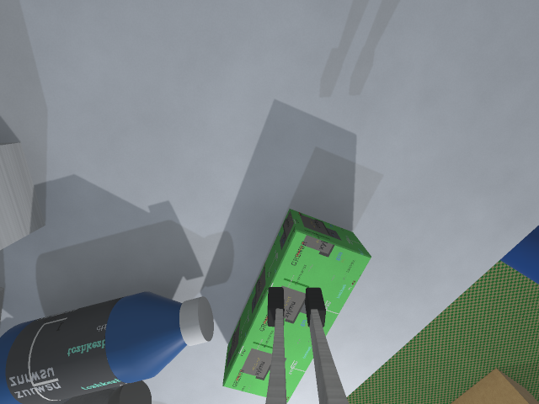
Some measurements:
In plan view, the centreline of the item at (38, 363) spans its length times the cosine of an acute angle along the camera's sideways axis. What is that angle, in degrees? About 15°.
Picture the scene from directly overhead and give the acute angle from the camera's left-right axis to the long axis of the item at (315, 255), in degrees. About 68°.
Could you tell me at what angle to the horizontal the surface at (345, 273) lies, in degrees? About 0°.
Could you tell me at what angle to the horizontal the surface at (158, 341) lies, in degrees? About 34°.
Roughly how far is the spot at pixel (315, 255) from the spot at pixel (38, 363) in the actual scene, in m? About 0.185 metres.
